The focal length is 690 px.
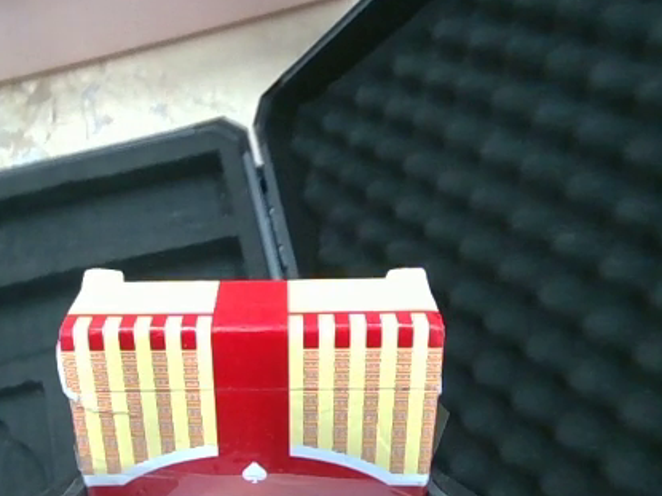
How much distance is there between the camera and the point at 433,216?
0.310 meters

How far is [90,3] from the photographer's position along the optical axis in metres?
0.395

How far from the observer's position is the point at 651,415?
23.6cm

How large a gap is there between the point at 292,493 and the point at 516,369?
16.8cm

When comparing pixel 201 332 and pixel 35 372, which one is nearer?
pixel 201 332

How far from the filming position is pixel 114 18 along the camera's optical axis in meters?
0.414

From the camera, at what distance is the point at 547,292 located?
268mm

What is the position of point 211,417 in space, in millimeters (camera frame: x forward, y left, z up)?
(120, 21, -30)

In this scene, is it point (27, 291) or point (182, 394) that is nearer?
point (182, 394)

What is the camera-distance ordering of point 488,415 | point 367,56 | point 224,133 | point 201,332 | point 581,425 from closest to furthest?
point 201,332 → point 581,425 → point 488,415 → point 367,56 → point 224,133

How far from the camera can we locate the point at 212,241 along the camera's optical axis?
0.353m

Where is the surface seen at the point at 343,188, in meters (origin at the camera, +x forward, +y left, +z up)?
(0.348, -0.005, 0.029)

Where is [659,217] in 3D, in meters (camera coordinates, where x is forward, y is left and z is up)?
(0.242, -0.109, 0.010)

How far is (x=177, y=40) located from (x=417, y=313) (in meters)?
0.390

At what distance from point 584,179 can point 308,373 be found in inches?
7.07

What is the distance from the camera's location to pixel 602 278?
0.254 m

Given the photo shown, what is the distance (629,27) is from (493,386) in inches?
5.48

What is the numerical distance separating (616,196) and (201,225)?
7.65 inches

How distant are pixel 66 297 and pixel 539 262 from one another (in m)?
0.237

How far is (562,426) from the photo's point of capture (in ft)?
0.844

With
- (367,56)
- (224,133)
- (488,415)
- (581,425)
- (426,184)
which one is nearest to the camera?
(581,425)

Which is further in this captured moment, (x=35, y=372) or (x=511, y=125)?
(x=35, y=372)

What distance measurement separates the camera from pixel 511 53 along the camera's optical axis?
0.955 ft
